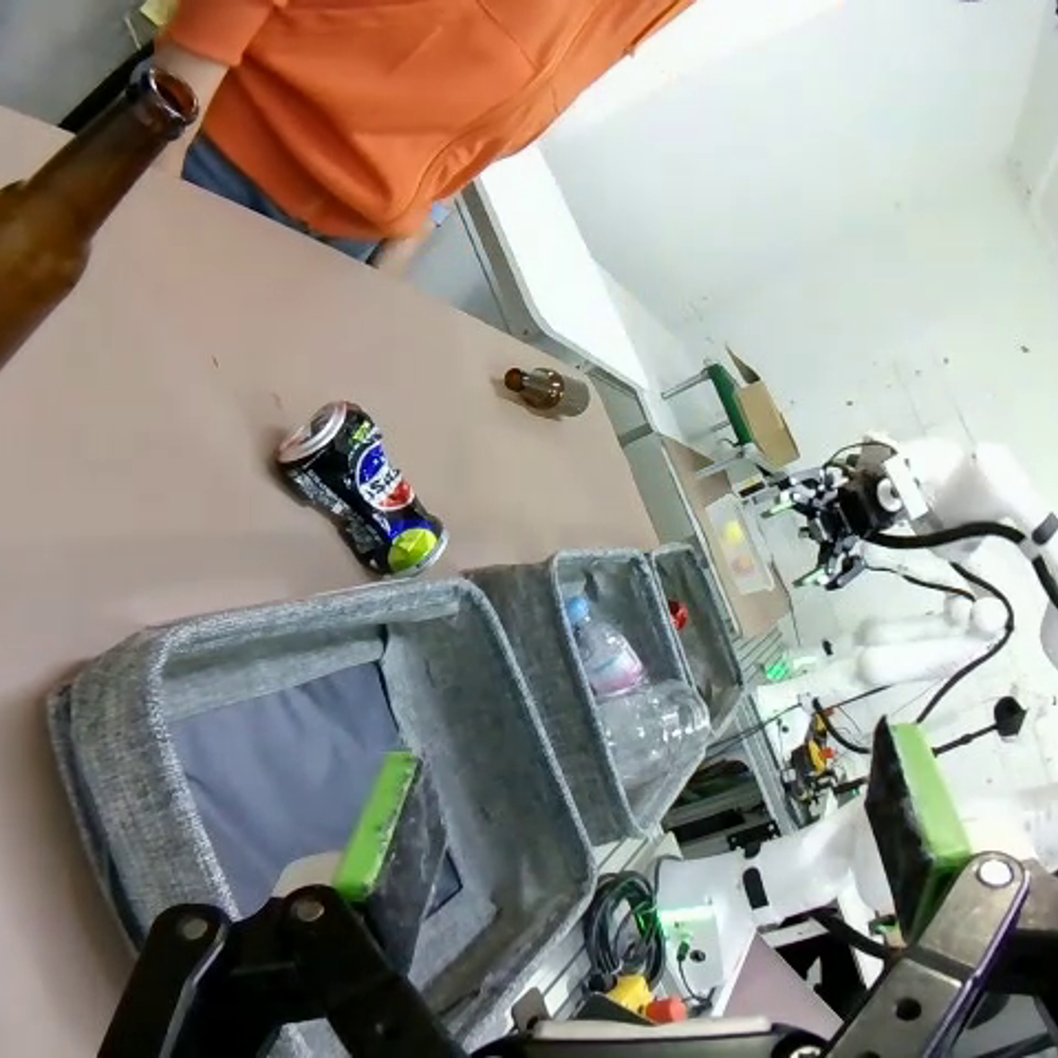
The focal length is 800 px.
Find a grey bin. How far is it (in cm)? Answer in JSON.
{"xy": [435, 638], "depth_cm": 52.8}
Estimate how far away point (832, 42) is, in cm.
221.8
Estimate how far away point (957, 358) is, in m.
3.26
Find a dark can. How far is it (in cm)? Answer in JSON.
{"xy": [336, 463], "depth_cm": 51.1}
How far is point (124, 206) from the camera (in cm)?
46.3
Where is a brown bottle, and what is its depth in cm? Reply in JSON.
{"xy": [18, 258], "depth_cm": 23.9}
